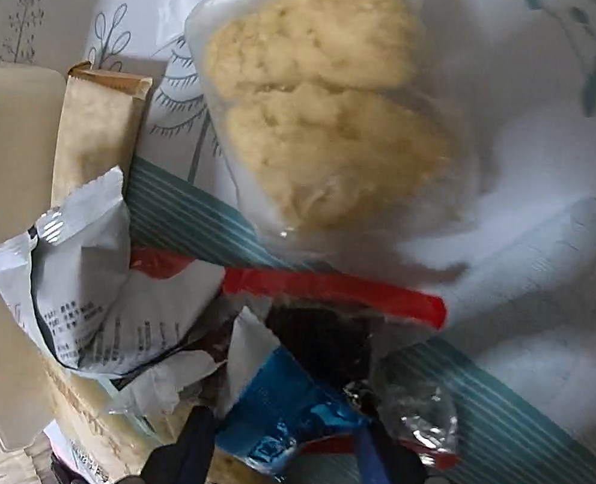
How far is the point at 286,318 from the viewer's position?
0.117 meters

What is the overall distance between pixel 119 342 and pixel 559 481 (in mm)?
182

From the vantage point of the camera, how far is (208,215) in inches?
5.73

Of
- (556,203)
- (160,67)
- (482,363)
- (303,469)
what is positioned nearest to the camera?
(556,203)

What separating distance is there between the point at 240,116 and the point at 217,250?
0.065m

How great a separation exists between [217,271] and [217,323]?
0.020 m

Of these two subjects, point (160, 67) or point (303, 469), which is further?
point (303, 469)

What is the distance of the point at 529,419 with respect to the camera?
0.342 feet

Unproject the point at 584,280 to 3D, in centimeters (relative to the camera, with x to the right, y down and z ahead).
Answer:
(8.9, 0.6, 8.9)

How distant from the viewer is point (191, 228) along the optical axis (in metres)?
0.151

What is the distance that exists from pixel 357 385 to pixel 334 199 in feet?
0.193

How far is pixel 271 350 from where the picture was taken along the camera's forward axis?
0.334ft

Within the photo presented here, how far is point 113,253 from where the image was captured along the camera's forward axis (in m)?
0.105

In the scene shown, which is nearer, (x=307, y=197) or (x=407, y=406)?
(x=307, y=197)

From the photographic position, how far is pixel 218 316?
13.8 centimetres

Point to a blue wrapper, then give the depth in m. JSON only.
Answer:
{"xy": [288, 417], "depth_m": 0.102}

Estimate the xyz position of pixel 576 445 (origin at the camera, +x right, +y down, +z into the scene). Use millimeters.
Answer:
(110, 70, 95)

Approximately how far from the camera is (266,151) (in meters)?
0.097
